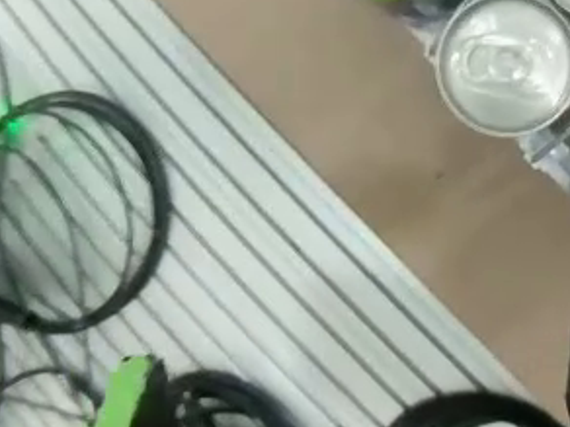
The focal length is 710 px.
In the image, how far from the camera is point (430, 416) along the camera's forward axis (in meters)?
0.56

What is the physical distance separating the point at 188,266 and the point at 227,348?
0.08m

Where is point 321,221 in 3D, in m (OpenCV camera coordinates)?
(0.029, 0.006, 0.574)

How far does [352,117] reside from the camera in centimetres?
40.3

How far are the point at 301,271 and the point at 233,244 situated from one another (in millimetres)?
64

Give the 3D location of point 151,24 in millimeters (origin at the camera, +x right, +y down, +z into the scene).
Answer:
(-120, -163, 601)

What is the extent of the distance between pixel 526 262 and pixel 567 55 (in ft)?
0.59

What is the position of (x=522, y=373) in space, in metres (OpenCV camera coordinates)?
(0.136, 0.095, 0.391)

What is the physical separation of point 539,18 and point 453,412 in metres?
0.40

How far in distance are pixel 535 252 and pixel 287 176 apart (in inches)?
9.75

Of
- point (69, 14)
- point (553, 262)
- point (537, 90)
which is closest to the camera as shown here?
point (537, 90)

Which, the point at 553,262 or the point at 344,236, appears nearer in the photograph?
the point at 553,262

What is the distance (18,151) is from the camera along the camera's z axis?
0.65 metres

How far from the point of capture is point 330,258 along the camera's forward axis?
577 millimetres

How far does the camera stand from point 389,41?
0.39 meters

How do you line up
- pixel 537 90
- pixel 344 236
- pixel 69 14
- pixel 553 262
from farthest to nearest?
pixel 69 14 → pixel 344 236 → pixel 553 262 → pixel 537 90

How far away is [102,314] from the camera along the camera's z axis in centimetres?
65.6

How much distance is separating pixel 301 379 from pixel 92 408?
227 mm

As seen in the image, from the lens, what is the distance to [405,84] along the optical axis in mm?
388

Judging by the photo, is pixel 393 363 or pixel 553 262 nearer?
pixel 553 262

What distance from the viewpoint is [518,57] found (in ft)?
0.76

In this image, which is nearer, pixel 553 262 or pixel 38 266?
pixel 553 262

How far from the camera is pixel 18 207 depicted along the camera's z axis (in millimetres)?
676
